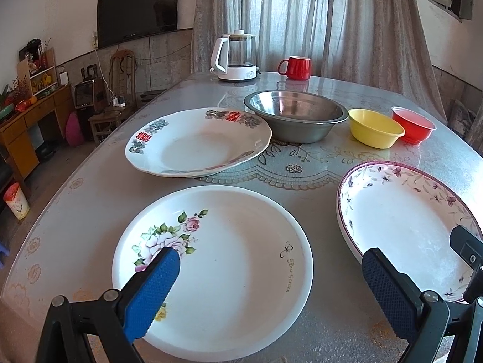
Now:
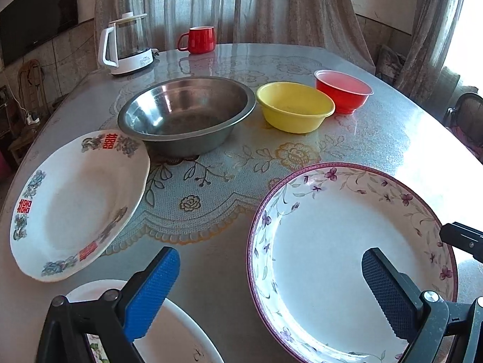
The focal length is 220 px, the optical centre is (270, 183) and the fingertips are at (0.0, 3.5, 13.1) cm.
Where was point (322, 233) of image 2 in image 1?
[387, 205]
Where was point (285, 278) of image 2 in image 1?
[359, 222]
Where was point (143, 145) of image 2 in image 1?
[265, 122]
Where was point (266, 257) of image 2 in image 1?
[347, 204]
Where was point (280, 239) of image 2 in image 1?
[358, 199]
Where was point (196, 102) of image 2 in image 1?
[300, 111]
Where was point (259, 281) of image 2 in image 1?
[343, 212]
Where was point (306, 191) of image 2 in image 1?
[378, 178]
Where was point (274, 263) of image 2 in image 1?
[351, 211]
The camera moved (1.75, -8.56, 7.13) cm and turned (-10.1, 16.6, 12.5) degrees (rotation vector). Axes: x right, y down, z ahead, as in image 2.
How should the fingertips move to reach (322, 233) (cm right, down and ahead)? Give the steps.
Same point in image 1: (387, 205)
Lens distortion: significant, but it mostly cancels in the depth
With the camera's turn undone = (387, 205) rotated by (10.1, -16.6, -12.5) degrees = (313, 149)
Disparity in y = 149 - 233 = -84 px
Pixels from centre = 149 - 183 = -34 px
Depth = (focal length · move down - pixels from centre · move ahead) / disparity = (220 · (-8.56) - (-34) · 7.13) / (-84) = (-1883.2 - (-242.42)) / (-84) = -1640.78 / (-84) = 19.5 cm
Right of the camera ≈ 4.8 cm
Down from the camera ≈ 4.6 cm
Offset = (right, down, depth) - fingertips = (4.8, 4.6, 19.5) - (0.0, 3.5, 13.1) = (4.8, 1.1, 6.4) cm
Would closing now pinch that exact spot? no
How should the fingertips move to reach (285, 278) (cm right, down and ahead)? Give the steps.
Same point in image 1: (359, 222)
Lens distortion: small
With the camera's turn undone = (359, 222) rotated by (10.1, -16.6, -12.5) degrees = (292, 170)
Disparity in y = 170 - 278 = -108 px
Pixels from centre = 170 - 183 = -13 px
Depth = (focal length · move down - pixels from centre · move ahead) / disparity = (220 · (-8.56) - (-13) · 7.13) / (-108) = (-1883.2 - (-92.69)) / (-108) = -1790.51 / (-108) = 16.6 cm
Right of the camera ≈ 1.2 cm
Down from the camera ≈ 7.6 cm
Offset = (right, down, depth) - fingertips = (1.2, 7.6, 16.6) - (0.0, 3.5, 13.1) = (1.2, 4.1, 3.5) cm
Would closing now pinch that exact spot? no
